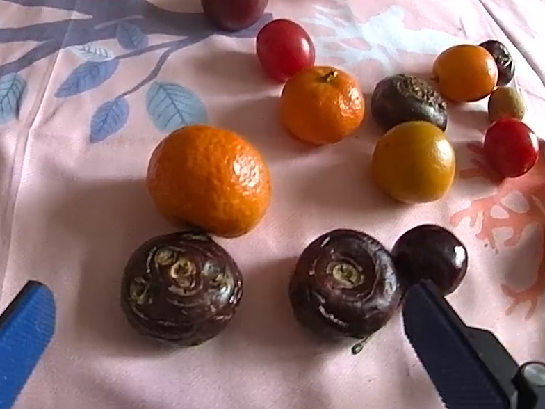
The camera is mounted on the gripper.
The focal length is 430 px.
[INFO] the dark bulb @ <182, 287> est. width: 4 cm.
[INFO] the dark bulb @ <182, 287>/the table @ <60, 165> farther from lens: The table.
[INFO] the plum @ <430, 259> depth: 14 cm.
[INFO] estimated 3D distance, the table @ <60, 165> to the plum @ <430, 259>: 16 cm.
